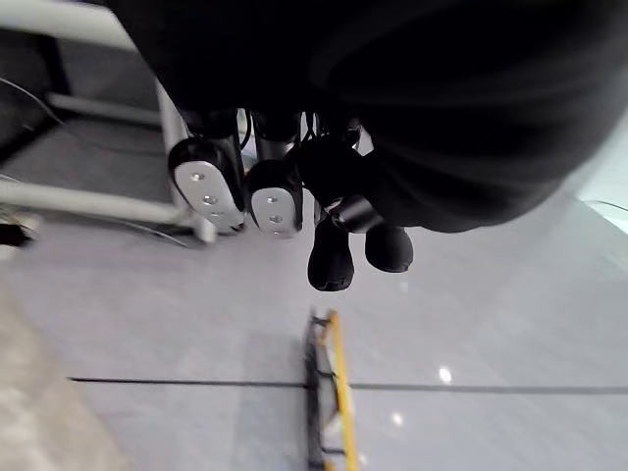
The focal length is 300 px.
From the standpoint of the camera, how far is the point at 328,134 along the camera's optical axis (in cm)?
13.2

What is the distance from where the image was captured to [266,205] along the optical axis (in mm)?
104

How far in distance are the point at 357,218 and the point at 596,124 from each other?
58mm

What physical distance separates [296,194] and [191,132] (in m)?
0.040

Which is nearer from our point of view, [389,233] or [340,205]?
[340,205]

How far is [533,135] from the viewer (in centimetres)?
5.2

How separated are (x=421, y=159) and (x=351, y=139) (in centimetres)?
7.5

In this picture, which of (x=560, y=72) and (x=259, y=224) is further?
(x=259, y=224)

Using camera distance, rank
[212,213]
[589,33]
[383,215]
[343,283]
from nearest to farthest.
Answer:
1. [589,33]
2. [383,215]
3. [212,213]
4. [343,283]

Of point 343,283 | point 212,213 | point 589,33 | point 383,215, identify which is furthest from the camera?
point 343,283

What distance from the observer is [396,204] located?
0.078m

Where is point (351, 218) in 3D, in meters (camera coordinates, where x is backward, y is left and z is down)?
(-0.097, -0.010, -0.010)

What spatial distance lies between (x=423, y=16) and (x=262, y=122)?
58mm

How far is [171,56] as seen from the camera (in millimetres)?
66

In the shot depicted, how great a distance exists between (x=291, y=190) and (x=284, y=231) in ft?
0.094

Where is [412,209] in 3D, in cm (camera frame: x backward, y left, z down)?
(-7.6, -2.3, -1.0)

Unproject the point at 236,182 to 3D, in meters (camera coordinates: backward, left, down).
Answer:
(-0.106, 0.030, -0.024)

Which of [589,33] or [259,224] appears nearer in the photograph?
[589,33]

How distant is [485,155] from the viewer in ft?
0.187

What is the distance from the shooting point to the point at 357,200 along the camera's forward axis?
92mm

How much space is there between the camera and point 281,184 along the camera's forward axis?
0.098 m

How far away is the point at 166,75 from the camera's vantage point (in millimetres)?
72

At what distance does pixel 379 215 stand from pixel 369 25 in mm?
48
